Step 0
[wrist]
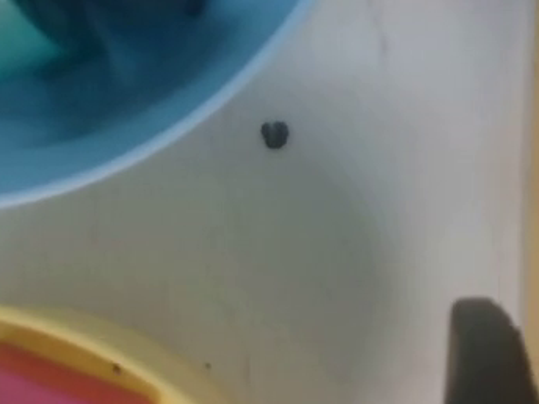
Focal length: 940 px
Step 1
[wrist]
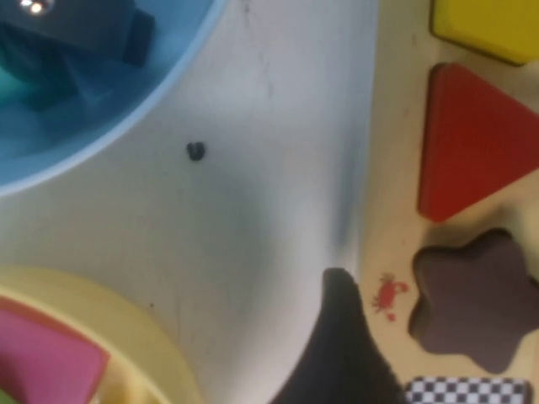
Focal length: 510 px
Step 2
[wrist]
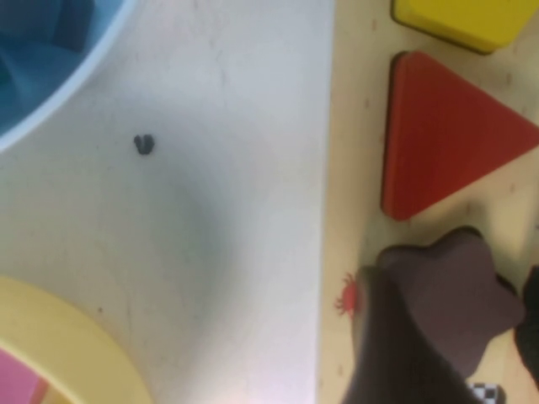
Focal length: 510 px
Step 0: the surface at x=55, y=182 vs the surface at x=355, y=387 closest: The surface at x=55, y=182.
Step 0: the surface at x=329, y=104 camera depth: 165 mm.
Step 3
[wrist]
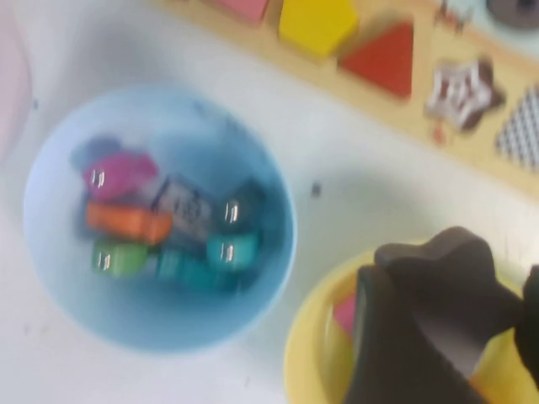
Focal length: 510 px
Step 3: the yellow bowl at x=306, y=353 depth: 241 mm.
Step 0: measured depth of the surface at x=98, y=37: 161 mm.
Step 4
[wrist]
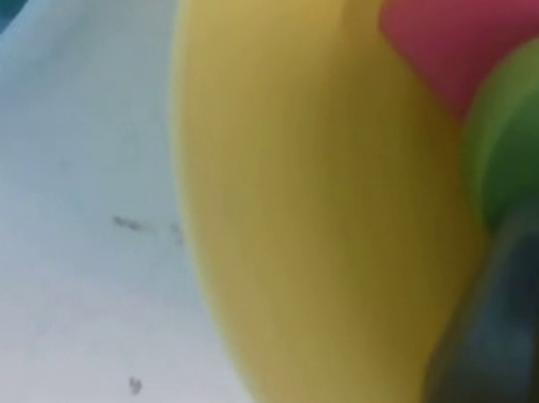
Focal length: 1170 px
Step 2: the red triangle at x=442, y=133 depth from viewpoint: 111 mm.
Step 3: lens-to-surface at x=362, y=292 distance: 102 mm.
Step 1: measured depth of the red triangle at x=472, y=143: 119 mm.
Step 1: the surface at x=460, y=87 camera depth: 117 mm.
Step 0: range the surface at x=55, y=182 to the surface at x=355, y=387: 73 mm.
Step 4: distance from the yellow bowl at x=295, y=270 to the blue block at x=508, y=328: 31 mm.
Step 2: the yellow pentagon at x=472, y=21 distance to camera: 106 mm.
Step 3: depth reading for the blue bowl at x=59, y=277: 232 mm.
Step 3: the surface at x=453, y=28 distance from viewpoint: 223 mm.
